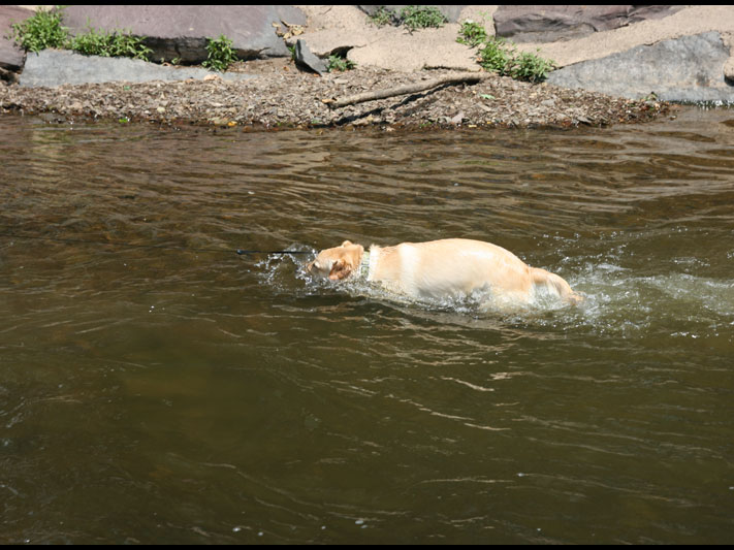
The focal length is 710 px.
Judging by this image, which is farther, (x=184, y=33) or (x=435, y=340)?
(x=184, y=33)

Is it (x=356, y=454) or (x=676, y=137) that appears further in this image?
(x=676, y=137)

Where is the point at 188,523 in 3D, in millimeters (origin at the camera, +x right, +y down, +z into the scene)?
(-815, 1136, 3242)

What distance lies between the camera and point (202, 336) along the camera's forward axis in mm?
5175

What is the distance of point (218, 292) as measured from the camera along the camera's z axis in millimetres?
6060

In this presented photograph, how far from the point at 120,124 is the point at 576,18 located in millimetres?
10323

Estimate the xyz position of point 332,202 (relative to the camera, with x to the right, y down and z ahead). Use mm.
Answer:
(-410, -872, 8532)

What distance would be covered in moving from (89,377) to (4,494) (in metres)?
1.21

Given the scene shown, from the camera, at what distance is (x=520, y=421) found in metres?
4.02

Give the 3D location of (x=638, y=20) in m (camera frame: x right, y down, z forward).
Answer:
(6.24, -5.86, 16.12)

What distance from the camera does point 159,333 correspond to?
205 inches

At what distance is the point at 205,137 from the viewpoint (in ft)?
39.1

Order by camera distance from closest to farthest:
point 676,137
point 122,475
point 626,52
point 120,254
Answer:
point 122,475, point 120,254, point 676,137, point 626,52

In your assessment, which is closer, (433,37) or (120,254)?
(120,254)

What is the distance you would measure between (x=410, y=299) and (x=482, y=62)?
34.7ft

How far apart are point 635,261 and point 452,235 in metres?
1.84

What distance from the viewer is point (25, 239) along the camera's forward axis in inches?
283

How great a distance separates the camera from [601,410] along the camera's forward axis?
4.10 metres

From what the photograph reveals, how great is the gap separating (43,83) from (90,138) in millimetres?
4274

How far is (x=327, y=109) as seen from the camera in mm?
13070

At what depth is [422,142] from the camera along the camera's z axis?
454 inches

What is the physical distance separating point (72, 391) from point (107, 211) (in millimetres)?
4228

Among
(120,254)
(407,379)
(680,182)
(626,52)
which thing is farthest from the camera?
(626,52)
